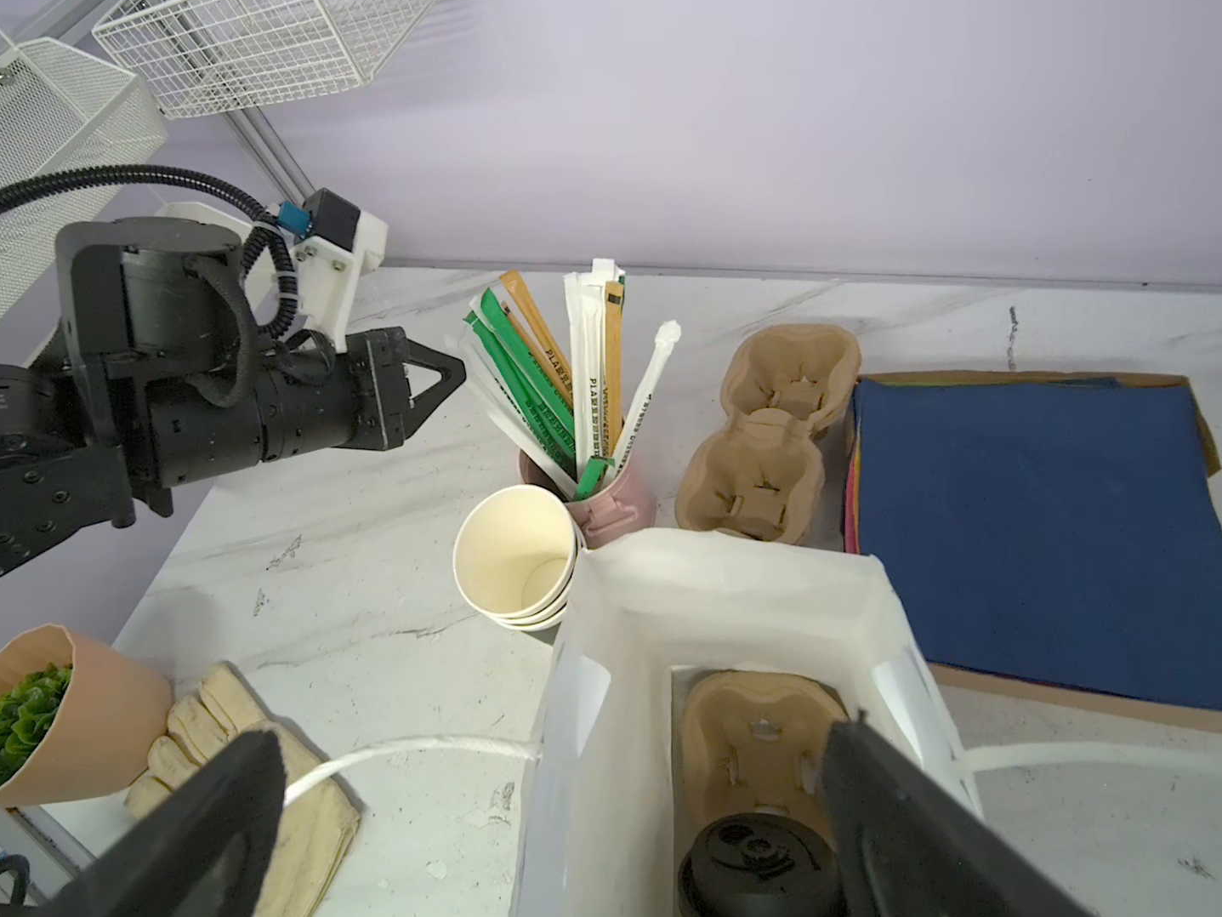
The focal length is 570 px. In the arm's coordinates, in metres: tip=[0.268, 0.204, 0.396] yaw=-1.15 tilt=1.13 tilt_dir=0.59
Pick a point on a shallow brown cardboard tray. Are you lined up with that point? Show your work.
Shallow brown cardboard tray: pixel (1051, 692)
Where the gripper would land if it went straight down: (715, 848)
Error right in the image ≈ 0.203 m
Error up in the image ≈ 0.075 m
Image right, in the arm's axes = (cos(yaw), sin(yaw)) = (cos(-1.15), sin(-1.15)) = (0.408, -0.913)
Image up, in the arm's axes = (-sin(yaw), cos(yaw)) = (0.913, 0.408)
Move = error right · image right + error up · image up = 0.203 · (0.408, -0.913) + 0.075 · (0.913, 0.408) = (0.151, -0.155) m
Target = tip + move = (0.268, 0.204) + (0.151, -0.155) = (0.419, 0.049) m
Length of the move = √(0.151² + (-0.155)²) = 0.216 m
Lined up (within 0.02 m)? 0.216 ≥ 0.02, so no
